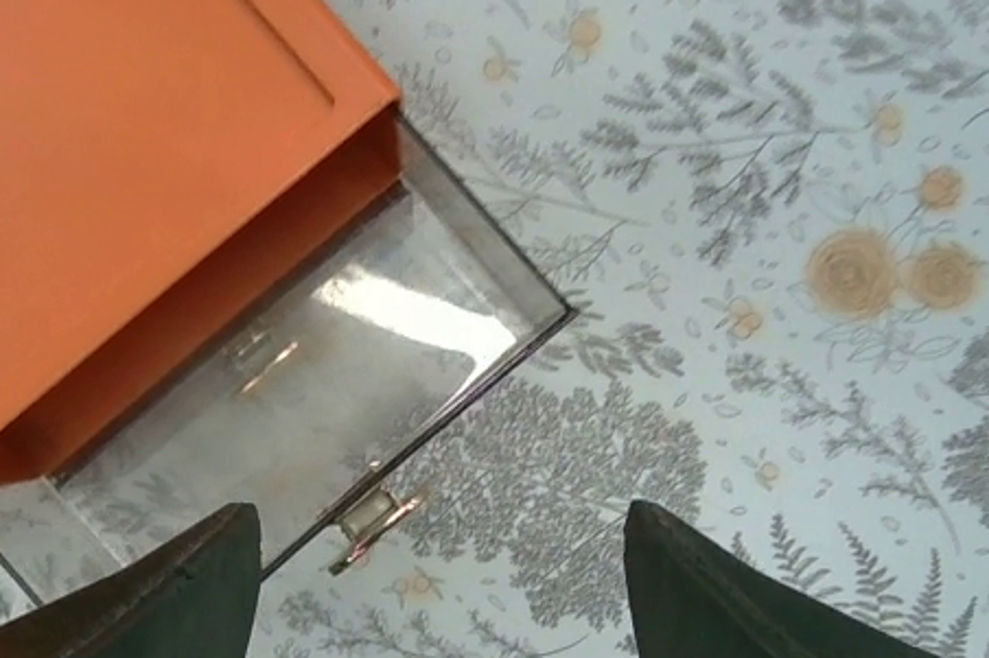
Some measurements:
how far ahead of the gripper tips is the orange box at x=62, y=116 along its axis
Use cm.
About 11.7 centimetres.

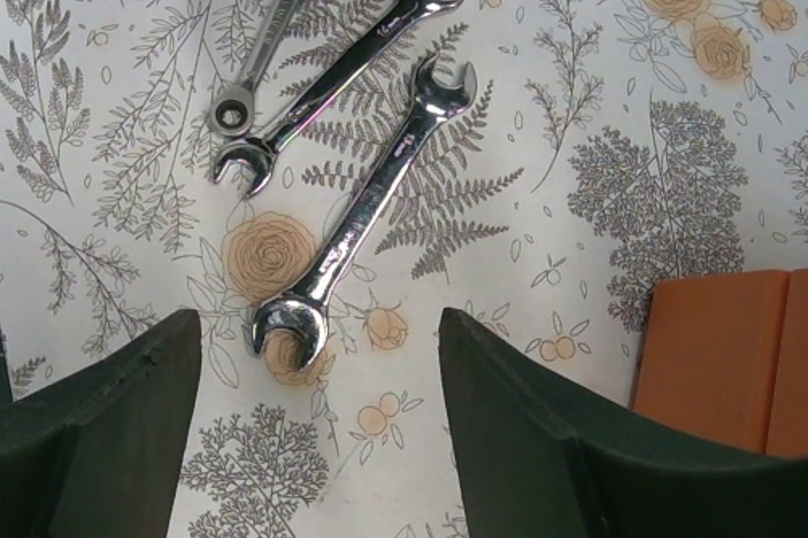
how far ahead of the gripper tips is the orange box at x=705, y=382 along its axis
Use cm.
About 2.9 centimetres.

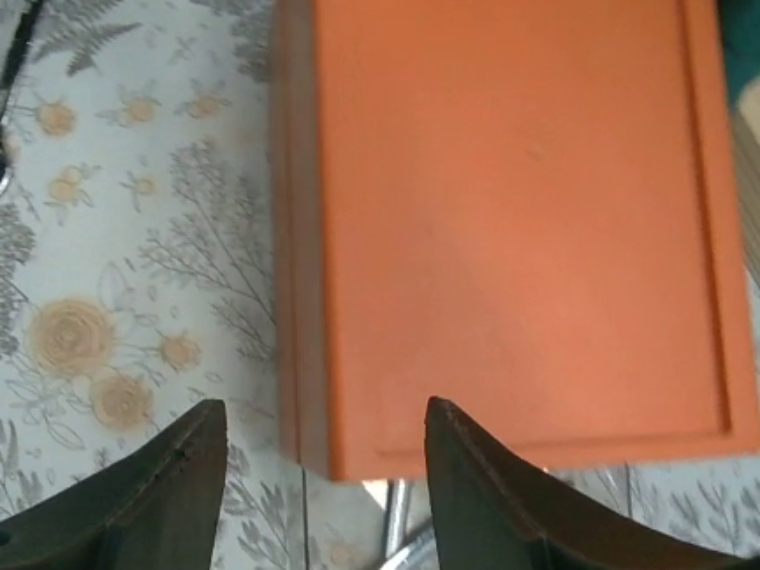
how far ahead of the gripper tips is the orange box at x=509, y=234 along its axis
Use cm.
About 10.0 centimetres.

